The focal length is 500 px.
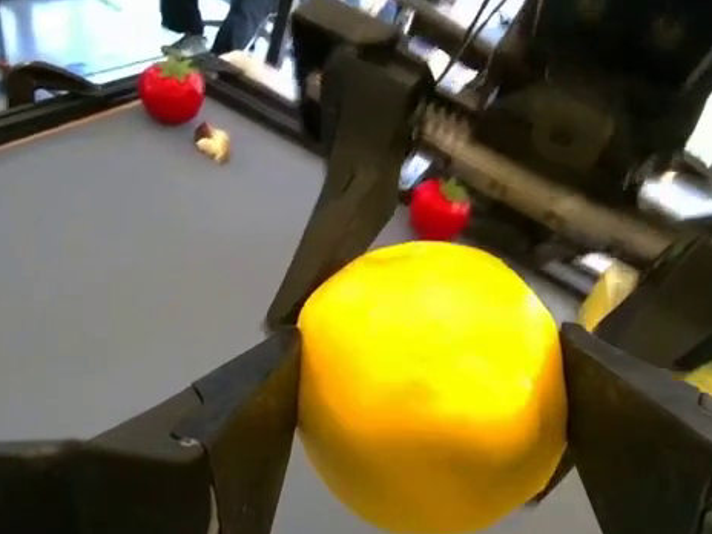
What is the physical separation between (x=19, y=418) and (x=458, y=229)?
1.446 feet

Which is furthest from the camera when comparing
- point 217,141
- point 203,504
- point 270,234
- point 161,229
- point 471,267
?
point 217,141

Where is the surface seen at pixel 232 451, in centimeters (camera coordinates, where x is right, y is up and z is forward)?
(-1.8, -2.6, 7.2)

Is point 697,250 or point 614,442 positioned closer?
point 614,442

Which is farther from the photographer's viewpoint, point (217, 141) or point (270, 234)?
point (217, 141)

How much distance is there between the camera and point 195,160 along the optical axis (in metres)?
0.536

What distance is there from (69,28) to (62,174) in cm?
240.3

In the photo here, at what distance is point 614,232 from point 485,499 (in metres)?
0.094

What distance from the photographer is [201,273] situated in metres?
0.424

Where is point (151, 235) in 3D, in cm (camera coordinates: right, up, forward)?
(-17.5, 2.7, 43.6)

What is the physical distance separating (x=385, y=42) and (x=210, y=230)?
0.351 m

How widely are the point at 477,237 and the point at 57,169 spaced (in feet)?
1.432

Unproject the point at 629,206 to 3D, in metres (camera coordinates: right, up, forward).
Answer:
(0.082, 0.018, 0.143)

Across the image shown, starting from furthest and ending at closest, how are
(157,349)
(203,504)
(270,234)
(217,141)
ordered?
(217,141)
(270,234)
(157,349)
(203,504)

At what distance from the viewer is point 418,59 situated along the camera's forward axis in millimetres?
151

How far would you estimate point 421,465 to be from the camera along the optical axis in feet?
0.280

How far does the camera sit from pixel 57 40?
2228 mm

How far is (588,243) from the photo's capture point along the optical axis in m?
0.150

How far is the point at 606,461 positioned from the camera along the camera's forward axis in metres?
0.079

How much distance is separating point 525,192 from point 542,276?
1.622 feet

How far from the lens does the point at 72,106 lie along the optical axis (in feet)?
1.669

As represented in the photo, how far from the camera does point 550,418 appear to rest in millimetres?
89

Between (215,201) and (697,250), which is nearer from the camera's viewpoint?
(697,250)
